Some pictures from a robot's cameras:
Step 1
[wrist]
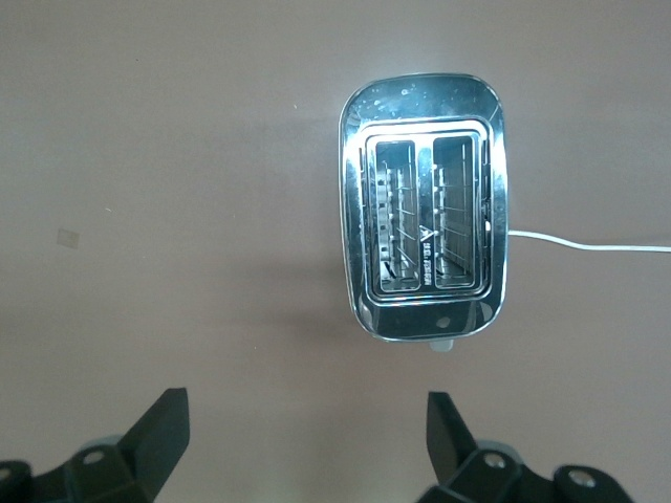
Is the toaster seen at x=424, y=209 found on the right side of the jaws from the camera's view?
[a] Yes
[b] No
a
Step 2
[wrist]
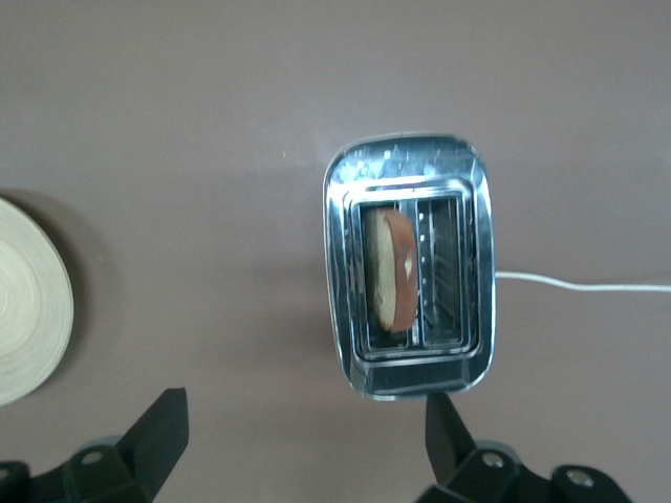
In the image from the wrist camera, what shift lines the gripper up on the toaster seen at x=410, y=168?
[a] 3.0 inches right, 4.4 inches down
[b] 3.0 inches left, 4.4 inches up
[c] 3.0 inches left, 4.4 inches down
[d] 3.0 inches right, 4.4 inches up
d
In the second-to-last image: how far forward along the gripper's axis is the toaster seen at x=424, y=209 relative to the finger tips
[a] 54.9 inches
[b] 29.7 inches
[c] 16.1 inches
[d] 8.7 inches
d
